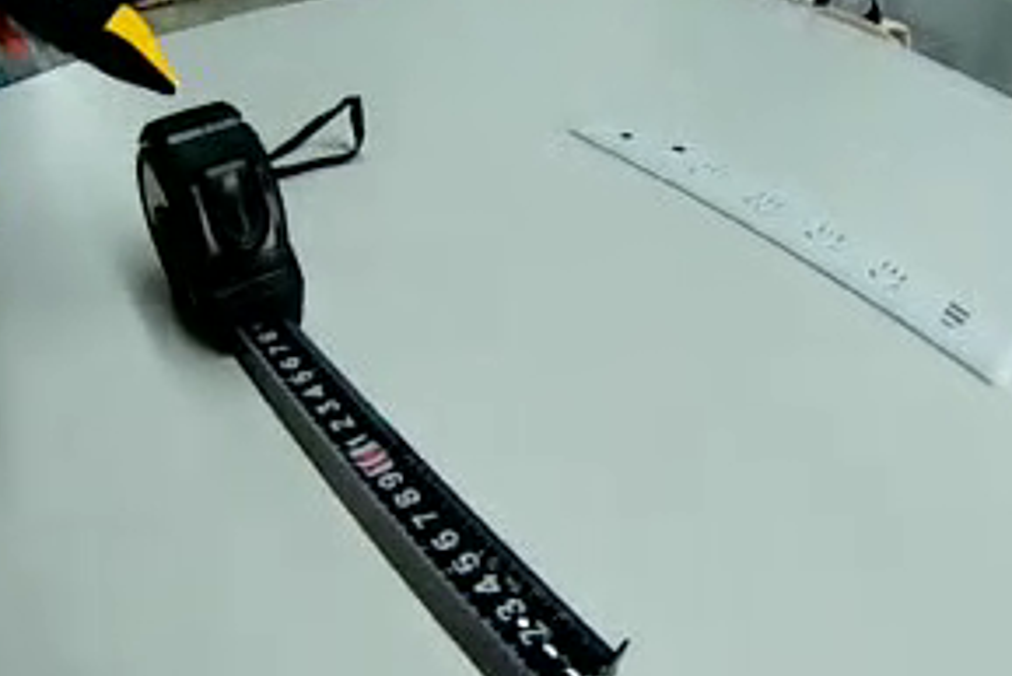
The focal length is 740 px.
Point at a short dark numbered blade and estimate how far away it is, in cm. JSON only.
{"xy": [491, 600], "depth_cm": 19.9}
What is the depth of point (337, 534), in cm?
22.9
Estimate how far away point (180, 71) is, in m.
0.56
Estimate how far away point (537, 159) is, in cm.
42.3
